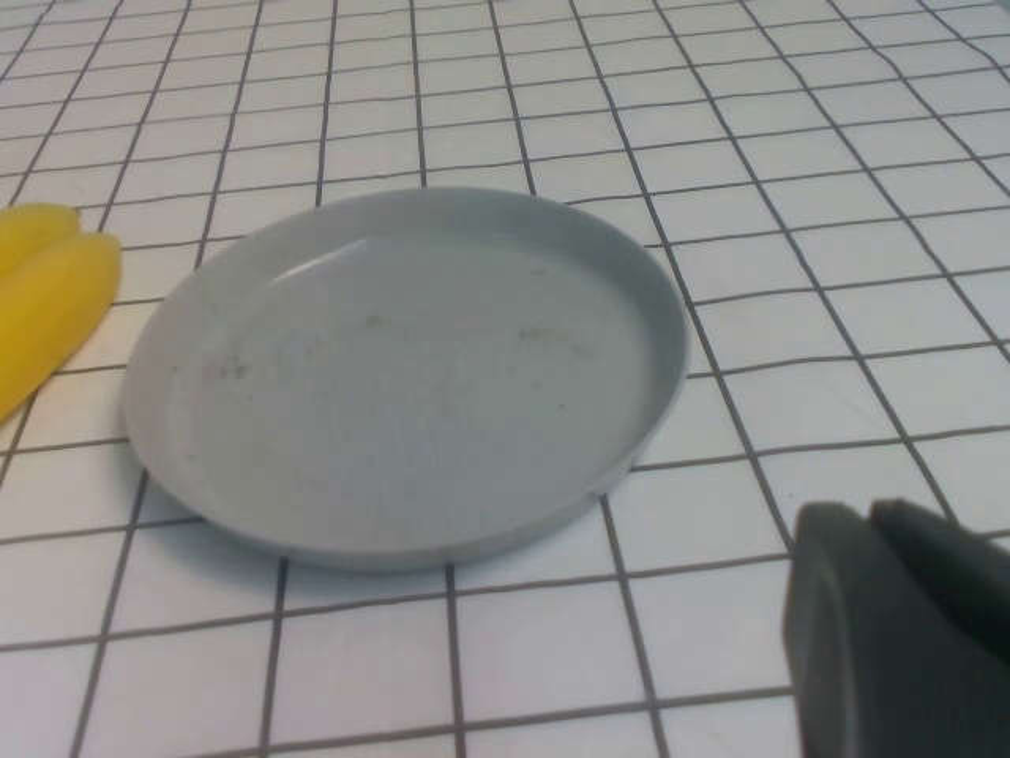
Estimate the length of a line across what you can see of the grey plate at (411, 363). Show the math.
Actual size ~ 18.5 cm
Opposite edges: (125, 379), (684, 379)
Apparent size = 684 - 125 = 559 px
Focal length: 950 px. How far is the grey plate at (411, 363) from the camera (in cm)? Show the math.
Distance from the camera = focal length * actual size / apparent size = 950 * 18.5 / 559 = 31.4 cm
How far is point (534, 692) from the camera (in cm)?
24.6
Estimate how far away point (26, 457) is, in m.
0.328
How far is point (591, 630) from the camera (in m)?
0.259
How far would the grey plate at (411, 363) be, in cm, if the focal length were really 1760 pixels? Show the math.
Distance from the camera = focal length * actual size / apparent size = 1760 * 18.5 / 559 = 58.2 cm
